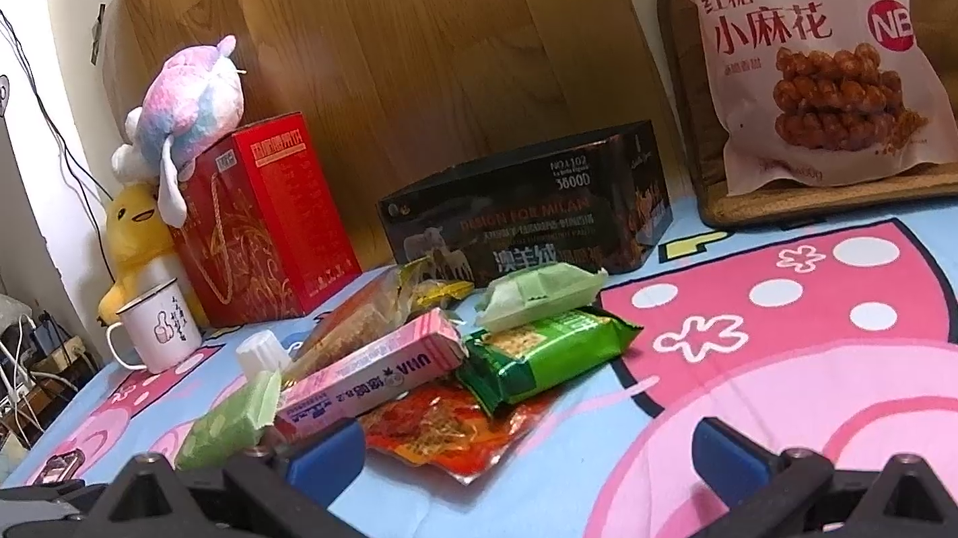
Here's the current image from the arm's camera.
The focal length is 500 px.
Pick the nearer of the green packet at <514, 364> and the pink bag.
the green packet
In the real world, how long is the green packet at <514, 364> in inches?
about 3.0 in
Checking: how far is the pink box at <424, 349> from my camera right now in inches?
about 8.8 in
